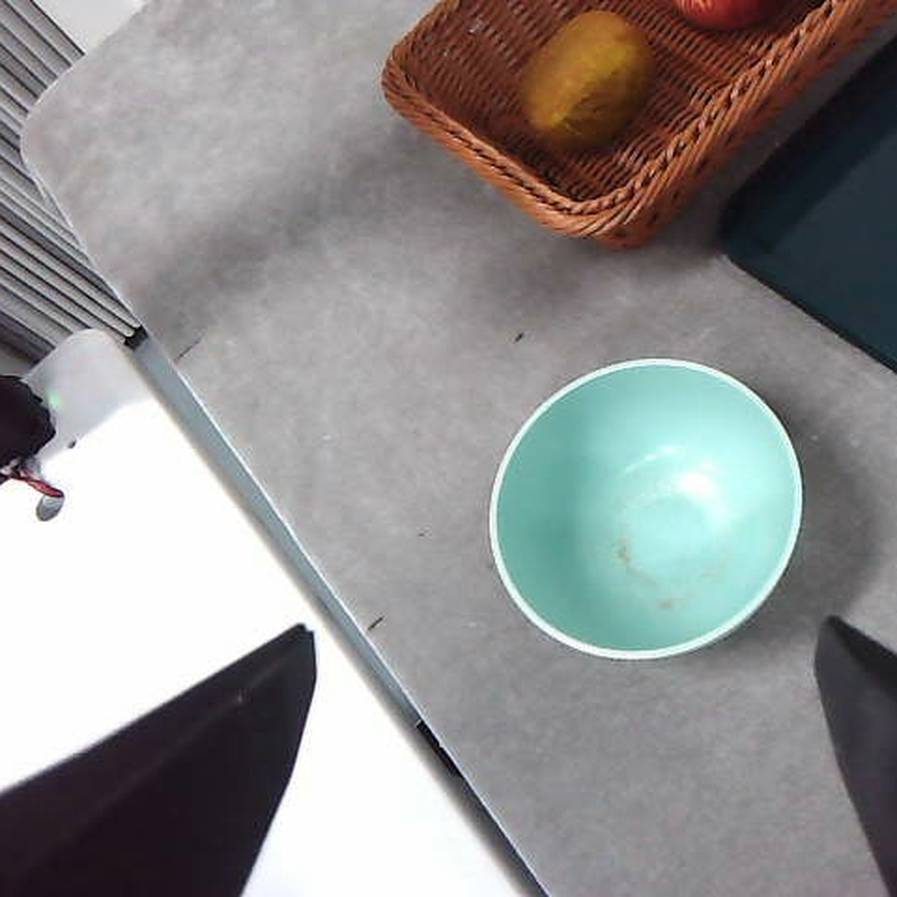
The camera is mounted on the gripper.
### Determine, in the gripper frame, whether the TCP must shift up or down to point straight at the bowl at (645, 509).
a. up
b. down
b.

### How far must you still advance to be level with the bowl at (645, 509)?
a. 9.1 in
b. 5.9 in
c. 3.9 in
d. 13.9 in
a.

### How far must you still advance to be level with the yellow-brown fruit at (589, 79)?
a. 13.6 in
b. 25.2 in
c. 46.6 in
a.

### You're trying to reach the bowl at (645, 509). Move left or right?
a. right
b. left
a.

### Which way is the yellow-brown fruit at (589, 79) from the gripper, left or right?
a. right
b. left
a.

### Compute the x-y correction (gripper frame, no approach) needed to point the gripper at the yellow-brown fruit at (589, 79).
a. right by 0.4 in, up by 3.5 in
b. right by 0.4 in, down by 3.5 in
a.

